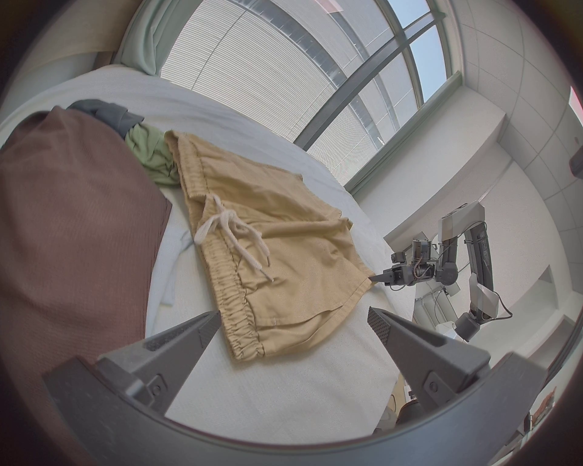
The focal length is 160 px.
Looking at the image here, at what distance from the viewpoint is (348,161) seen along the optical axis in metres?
1.765

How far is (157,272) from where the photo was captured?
0.110 m

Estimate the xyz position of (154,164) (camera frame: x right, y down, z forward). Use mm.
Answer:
(-186, -93, 160)

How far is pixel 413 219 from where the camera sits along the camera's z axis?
73.66 inches

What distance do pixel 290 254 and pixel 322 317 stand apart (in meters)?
0.111

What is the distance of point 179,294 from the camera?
0.121m

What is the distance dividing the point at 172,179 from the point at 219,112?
2.069 feet

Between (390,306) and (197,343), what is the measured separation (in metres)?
0.516

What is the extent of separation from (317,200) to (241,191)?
36.3 centimetres

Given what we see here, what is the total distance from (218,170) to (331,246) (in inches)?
11.05

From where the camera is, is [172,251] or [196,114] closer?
[172,251]

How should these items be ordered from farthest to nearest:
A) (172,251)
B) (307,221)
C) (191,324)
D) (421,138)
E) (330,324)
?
(421,138)
(307,221)
(330,324)
(172,251)
(191,324)

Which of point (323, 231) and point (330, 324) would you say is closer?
point (330, 324)

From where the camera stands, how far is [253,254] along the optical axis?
0.191m

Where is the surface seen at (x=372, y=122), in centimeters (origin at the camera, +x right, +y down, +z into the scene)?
(90.5, -122.9, 140.7)

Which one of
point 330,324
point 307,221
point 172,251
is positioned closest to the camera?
point 172,251

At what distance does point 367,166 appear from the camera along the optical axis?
1820mm

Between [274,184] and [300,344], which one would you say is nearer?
[300,344]

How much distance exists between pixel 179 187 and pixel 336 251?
0.342 meters

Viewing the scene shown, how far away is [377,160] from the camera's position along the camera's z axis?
5.664 ft

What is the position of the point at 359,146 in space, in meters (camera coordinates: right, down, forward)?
(0.799, -1.025, 1.630)

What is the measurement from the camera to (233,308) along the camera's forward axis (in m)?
0.134

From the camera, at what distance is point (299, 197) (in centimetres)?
43.8
